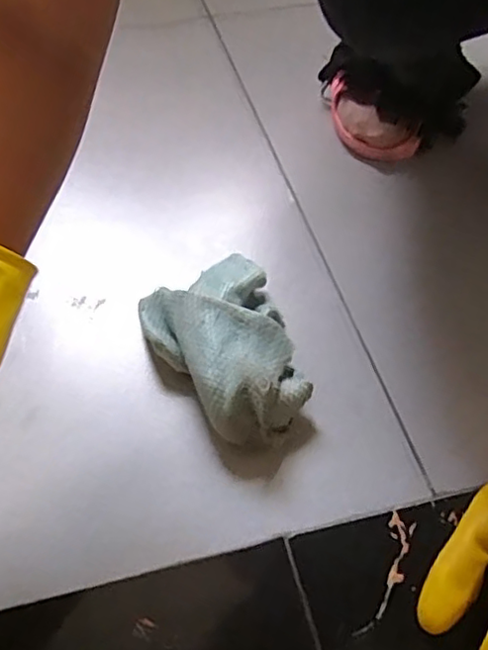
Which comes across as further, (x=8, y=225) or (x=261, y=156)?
(x=261, y=156)

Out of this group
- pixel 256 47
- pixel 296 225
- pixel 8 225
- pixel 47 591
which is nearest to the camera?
pixel 8 225

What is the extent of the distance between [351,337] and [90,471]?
197 millimetres

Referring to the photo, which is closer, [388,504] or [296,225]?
[388,504]

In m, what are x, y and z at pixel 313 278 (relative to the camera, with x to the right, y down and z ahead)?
(0.053, -0.035, 0.482)

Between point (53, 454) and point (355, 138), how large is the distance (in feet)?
1.208

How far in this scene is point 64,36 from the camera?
0.272 meters

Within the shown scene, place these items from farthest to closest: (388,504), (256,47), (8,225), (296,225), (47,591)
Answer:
(256,47) → (296,225) → (388,504) → (47,591) → (8,225)

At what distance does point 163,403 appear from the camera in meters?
0.405

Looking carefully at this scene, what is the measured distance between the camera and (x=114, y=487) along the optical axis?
36.8cm

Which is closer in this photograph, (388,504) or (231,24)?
(388,504)

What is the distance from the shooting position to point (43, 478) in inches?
14.71

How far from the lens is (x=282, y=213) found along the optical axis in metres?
0.529

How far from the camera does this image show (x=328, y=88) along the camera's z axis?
61.1cm

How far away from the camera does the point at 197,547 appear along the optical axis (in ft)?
1.140

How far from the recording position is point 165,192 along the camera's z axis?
20.97 inches

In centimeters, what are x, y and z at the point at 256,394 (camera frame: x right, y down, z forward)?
(0.7, 4.0, 36.1)

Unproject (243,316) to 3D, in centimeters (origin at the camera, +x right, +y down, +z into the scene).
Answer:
(-0.1, -0.5, 39.7)

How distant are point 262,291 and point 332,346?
0.066 meters

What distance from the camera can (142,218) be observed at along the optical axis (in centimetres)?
51.7

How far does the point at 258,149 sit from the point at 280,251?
0.123 meters

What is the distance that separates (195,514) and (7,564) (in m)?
0.107

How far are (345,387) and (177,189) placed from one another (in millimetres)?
233
